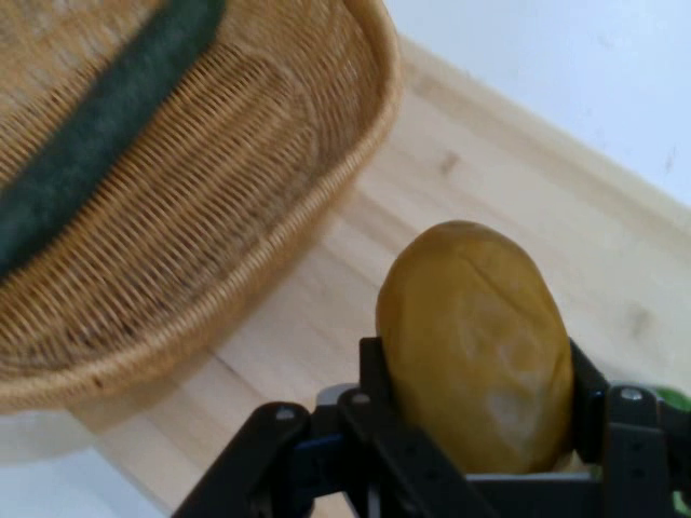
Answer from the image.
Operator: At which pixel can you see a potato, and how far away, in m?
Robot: (x=475, y=345), 0.149 m
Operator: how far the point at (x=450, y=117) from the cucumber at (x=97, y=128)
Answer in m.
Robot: 0.237
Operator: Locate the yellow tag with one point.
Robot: No yellow tag in view.
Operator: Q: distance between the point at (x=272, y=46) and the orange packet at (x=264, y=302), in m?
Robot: No orange packet in view.
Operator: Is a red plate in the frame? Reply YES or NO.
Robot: NO.
